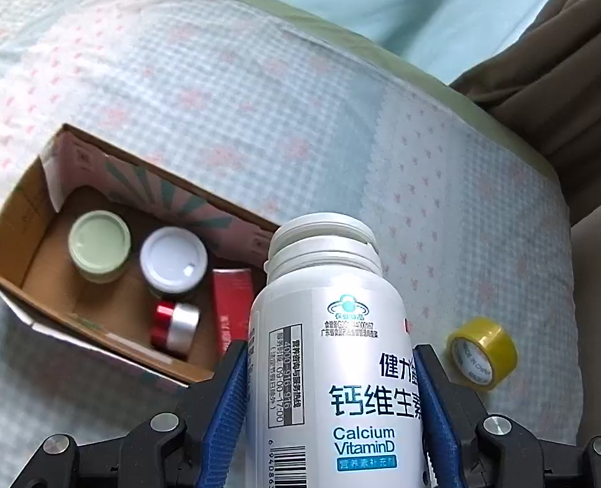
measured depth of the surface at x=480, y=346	42.2 centimeters.
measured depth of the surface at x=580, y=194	80.4 centimeters.
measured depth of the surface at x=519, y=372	51.3 centimeters.
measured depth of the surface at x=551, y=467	5.8 centimeters.
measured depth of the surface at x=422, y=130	64.7 centimeters.
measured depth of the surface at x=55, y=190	36.1 centimeters.
